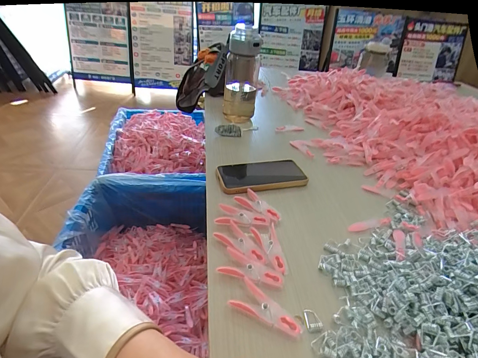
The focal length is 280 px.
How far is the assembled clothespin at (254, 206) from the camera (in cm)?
43.5
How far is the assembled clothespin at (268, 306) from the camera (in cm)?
29.9
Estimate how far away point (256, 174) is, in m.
0.51
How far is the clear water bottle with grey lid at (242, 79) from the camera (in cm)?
68.3
